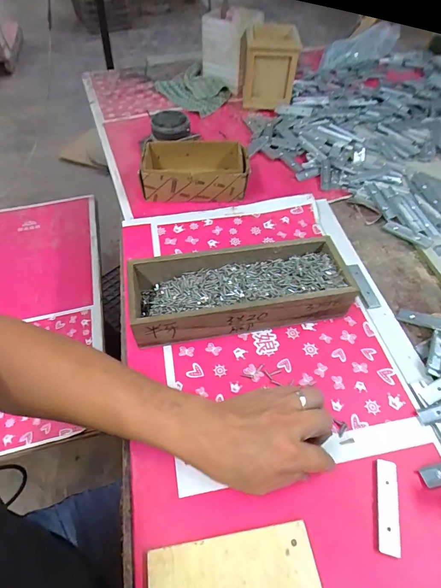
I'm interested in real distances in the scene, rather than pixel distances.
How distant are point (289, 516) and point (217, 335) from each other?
8.26 inches

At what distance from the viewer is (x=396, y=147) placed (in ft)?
2.322

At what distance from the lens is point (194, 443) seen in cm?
28.3

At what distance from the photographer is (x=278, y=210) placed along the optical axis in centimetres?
58.9

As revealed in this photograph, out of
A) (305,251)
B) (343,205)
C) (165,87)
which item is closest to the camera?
(305,251)

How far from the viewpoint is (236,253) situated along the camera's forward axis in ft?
1.517

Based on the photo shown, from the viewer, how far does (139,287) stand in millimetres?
482

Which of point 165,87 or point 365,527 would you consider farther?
point 165,87

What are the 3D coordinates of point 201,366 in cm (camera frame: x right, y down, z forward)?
(-2.3, 9.0, 42.3)

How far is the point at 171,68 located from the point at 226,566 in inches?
43.86

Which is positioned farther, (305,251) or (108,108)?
(108,108)

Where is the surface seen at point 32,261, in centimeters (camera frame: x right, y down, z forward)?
(-52.0, -8.9, 94.1)

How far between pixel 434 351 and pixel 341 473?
199 mm

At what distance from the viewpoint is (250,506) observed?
1.076ft

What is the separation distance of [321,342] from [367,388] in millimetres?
78

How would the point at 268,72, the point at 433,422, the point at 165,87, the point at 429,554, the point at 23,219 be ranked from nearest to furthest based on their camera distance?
1. the point at 429,554
2. the point at 433,422
3. the point at 268,72
4. the point at 165,87
5. the point at 23,219

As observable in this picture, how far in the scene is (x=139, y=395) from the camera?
305mm

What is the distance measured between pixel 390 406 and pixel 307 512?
155mm

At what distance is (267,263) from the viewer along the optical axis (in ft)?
1.575

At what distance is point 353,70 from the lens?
0.958 metres

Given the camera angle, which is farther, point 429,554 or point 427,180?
point 427,180

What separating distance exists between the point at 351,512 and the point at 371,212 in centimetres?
47.6

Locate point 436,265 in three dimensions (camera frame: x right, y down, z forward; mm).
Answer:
(338, -44, 532)
